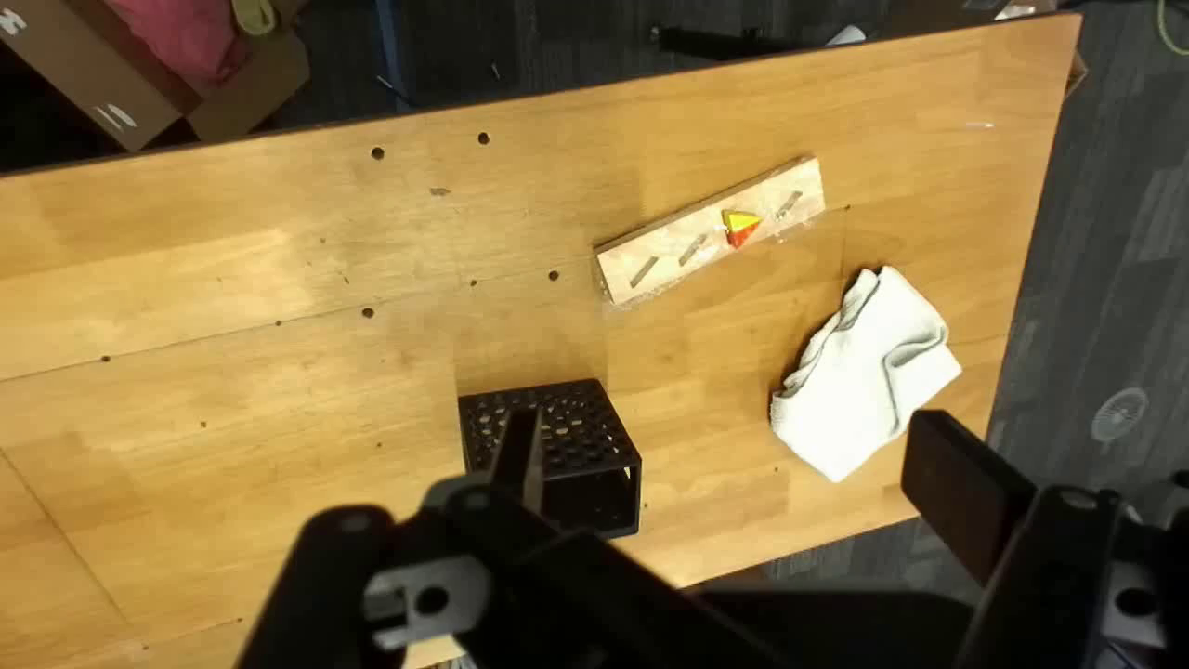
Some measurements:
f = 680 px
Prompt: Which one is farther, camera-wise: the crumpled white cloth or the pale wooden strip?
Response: the crumpled white cloth

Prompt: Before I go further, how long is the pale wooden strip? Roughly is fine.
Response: 217 mm

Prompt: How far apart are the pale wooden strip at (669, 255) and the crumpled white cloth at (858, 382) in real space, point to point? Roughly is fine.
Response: 285 mm

